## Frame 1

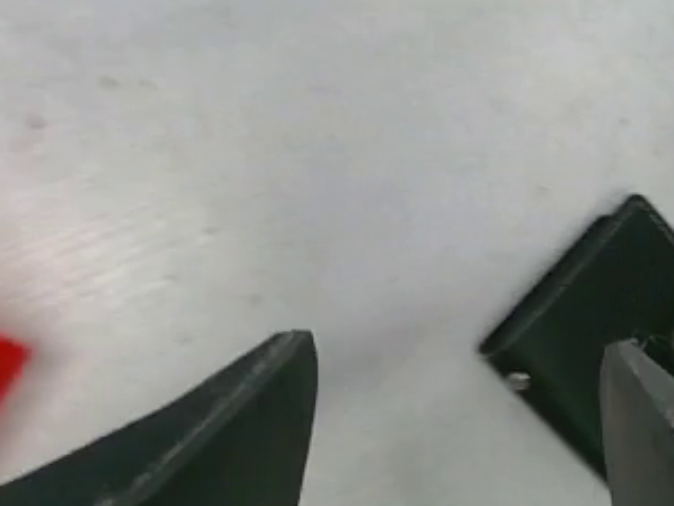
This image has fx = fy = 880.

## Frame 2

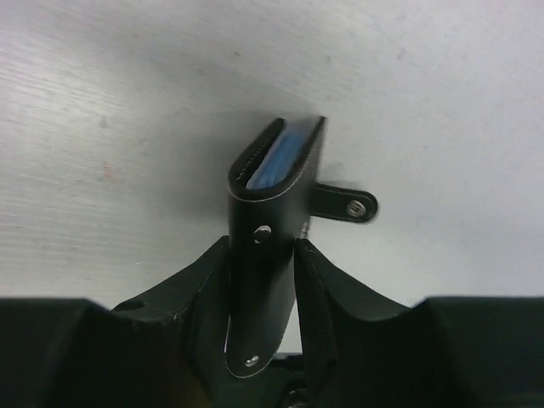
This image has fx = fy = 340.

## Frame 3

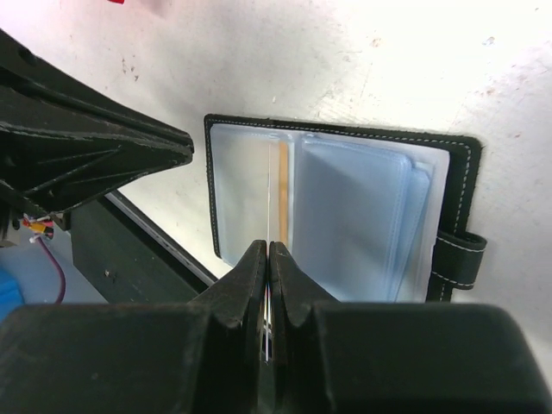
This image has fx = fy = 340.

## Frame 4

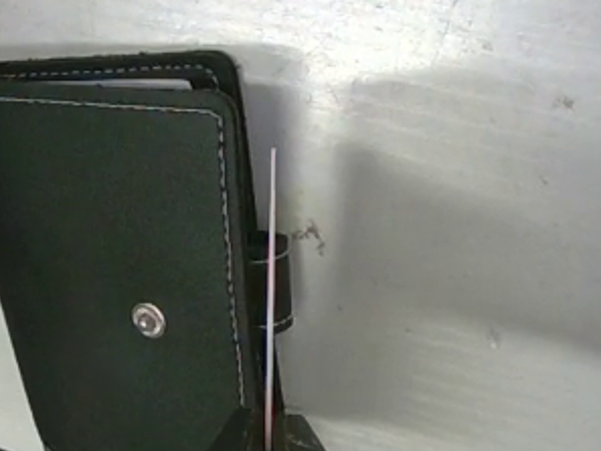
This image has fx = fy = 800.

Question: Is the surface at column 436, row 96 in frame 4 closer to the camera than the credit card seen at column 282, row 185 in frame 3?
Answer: yep

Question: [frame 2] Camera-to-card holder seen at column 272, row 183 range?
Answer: 0.114 m

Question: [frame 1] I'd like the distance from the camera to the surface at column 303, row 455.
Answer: 0.148 m

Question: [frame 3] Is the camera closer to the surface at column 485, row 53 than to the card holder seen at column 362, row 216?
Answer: yep

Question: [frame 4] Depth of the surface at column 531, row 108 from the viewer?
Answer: 0.154 m

